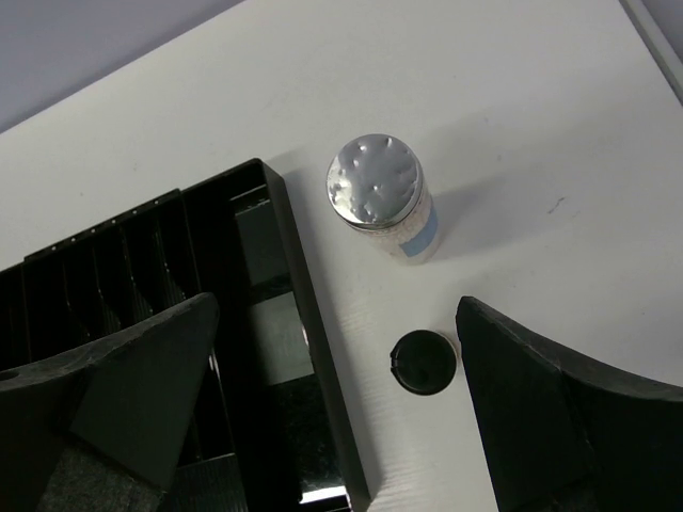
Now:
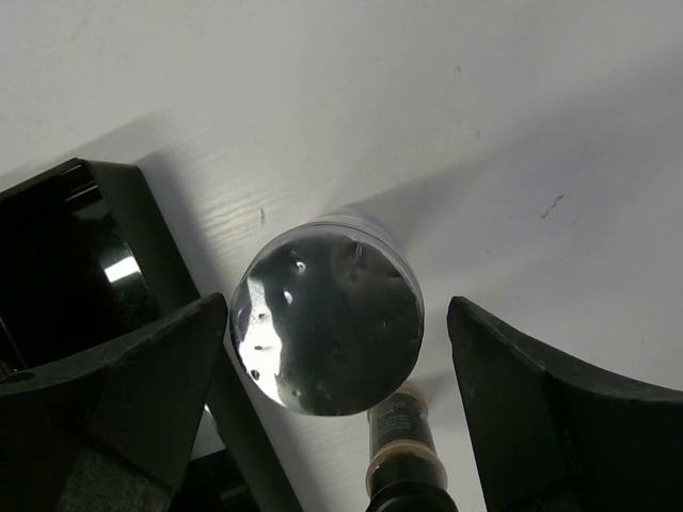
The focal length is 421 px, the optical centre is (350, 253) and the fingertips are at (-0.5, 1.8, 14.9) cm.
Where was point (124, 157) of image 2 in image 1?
[276, 174]
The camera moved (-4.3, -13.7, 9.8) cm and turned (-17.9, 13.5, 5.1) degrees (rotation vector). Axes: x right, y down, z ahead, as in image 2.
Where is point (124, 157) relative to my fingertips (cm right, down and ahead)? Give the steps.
Match in image 1: (276, 174)
Lens distortion: small
Corrected for the turn = (276, 174) rotated by (17.9, -13.5, -5.1) degrees = (135, 24)
Shift in y = 24 - 157 = -133 px
Pixels from centre = 24 - 253 = -229 px
Depth = (focal length * move down - pixels from centre * move ahead) / shift = (421 * (-13.7) - (-229) * 9.8) / (-133) = (-5767.7 - (-2244.2)) / (-133) = -3523.5 / (-133) = 26.5 cm
Right of the camera: about -14.4 cm
Down from the camera: about -6.1 cm
Offset = (right, down, depth) - fingertips = (-14.4, -6.1, 26.5) - (-0.5, 1.8, 14.9) = (-13.9, -7.9, 11.6) cm
Would closing now pinch that exact spot? no
